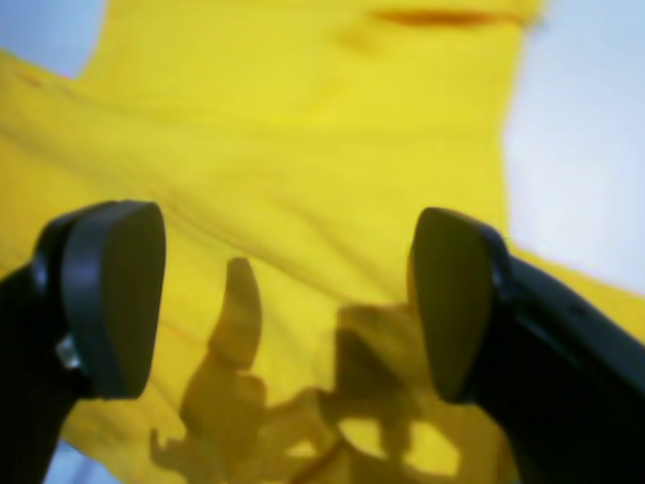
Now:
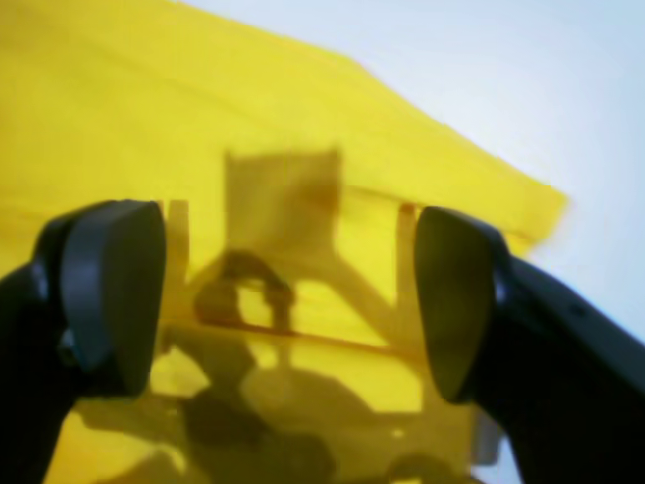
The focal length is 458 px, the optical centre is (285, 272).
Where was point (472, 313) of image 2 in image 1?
on the gripper
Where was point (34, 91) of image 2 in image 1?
[149, 36]
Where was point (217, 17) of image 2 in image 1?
out of view
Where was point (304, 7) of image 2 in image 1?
out of view
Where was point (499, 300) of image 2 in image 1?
on the gripper
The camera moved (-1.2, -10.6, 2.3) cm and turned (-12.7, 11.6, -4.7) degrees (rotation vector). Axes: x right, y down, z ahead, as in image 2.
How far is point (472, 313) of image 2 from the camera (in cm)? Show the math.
Match in image 1: it moves with the camera, so can't triangulate
Depth by eye ≈ 7.8 cm
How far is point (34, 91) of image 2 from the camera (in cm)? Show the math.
Match in image 1: (149, 36)
Lens distortion: small
Without the rotation = (149, 36) rotated by (12.7, -11.6, 4.7) degrees = (36, -162)
Shift in y = -162 − 91 = -253 px
Pixels from centre = -162 − 272 = -434 px
Depth = (focal length × move down − pixels from centre × move ahead) ÷ shift = (458 × (-10.6) − (-434) × 2.3) ÷ (-253) = (-4854.8 − (-998.2)) ÷ (-253) = -3856.6 ÷ (-253) = 15.2 cm
